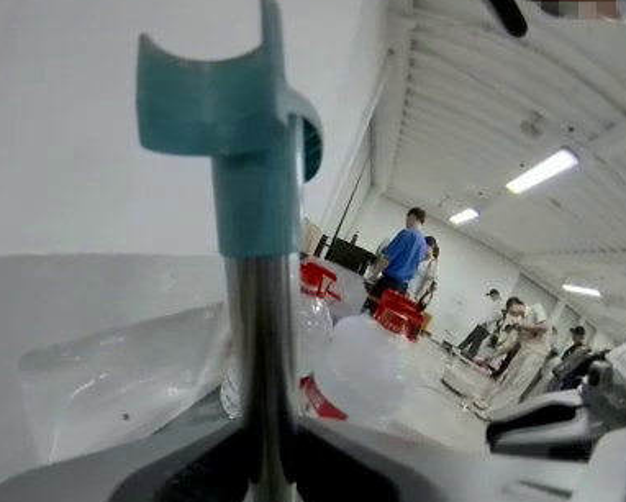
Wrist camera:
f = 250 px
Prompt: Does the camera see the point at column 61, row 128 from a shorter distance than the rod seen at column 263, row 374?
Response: no

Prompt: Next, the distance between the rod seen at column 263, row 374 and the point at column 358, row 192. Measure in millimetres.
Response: ~4329 mm

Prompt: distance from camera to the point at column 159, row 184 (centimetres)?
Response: ~48.2 cm

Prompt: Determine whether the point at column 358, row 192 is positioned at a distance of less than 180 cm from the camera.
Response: no

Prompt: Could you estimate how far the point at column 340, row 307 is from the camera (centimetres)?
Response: ~149.0 cm

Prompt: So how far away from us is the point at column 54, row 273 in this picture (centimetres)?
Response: ~17.0 cm

